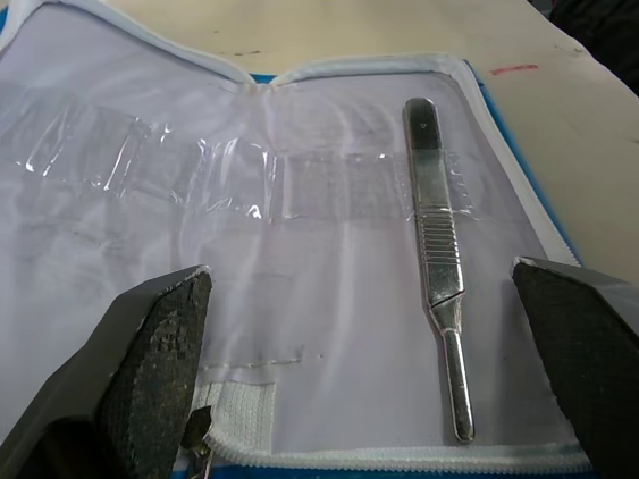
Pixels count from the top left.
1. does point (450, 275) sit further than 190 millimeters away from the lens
no
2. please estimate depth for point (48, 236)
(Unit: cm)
Point (48, 236) sits 10.6 centimeters from the camera.
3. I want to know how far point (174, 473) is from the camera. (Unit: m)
The estimated depth of point (174, 473) from the camera is 0.077 meters.
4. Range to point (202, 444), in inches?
Point (202, 444) appears at a camera distance of 3.1 inches.
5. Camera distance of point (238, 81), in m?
The depth of point (238, 81) is 0.168 meters.
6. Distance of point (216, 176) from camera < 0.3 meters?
yes
